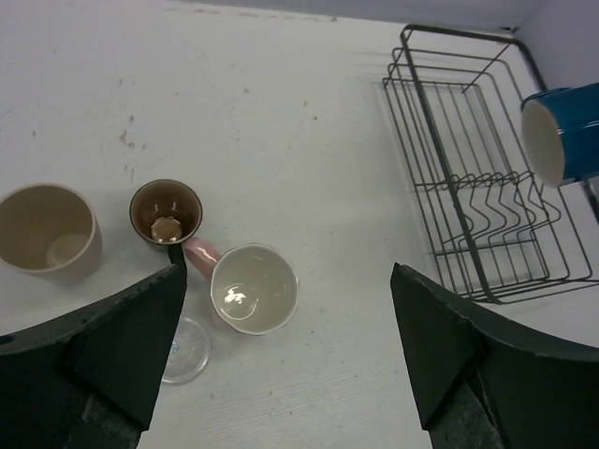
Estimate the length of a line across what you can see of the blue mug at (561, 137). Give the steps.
Real size ~ 8.3 cm
Edge pixels: (559, 89), (563, 183)
Size in the image = sqrt((563 - 559)**2 + (183 - 89)**2) = 94 px
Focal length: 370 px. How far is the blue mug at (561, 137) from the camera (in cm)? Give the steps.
Depth = focal length * real size / size in the image = 370 * 8.3 / 94 = 32.7 cm
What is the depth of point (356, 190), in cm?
53.8
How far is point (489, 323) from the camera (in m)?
0.088
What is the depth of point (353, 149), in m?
0.561
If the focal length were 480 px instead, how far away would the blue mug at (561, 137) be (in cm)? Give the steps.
Depth = focal length * real size / size in the image = 480 * 8.3 / 94 = 42.4 cm
